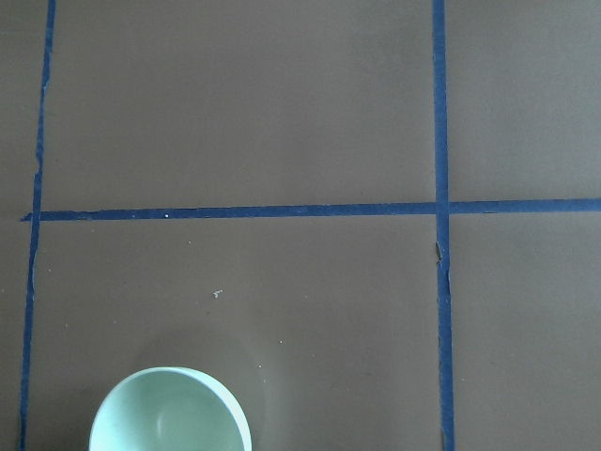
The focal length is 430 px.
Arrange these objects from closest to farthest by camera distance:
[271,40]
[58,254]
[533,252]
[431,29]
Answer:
[533,252] → [431,29] → [271,40] → [58,254]

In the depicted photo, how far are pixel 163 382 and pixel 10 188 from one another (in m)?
0.27

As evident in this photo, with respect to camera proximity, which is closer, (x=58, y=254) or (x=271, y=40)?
(x=271, y=40)

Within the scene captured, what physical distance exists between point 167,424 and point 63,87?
356mm

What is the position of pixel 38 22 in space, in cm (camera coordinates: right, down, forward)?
(-28.6, -22.0, 46.9)

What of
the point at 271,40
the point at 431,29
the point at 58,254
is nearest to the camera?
the point at 431,29

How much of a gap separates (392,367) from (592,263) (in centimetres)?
18.0

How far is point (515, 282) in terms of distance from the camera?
35.3 cm

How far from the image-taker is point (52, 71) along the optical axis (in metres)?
0.46

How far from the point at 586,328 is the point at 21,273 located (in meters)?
0.53

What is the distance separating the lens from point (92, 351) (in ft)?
1.40

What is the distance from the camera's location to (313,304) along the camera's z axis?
15.16 inches

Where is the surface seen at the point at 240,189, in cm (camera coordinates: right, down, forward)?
(-5.6, -3.3, 40.7)

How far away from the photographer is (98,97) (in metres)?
0.45

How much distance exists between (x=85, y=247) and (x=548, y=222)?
0.43 metres

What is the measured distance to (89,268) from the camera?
43.3cm

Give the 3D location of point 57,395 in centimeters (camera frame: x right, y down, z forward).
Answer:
(-24.2, 17.0, 42.9)

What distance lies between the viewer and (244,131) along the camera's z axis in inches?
16.18

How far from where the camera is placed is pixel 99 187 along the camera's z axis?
43.8 centimetres

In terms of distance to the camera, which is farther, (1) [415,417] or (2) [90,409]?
(2) [90,409]

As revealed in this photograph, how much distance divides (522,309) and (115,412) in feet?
1.15

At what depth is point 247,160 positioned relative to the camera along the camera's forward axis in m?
0.41

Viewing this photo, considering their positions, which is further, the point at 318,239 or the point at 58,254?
the point at 58,254
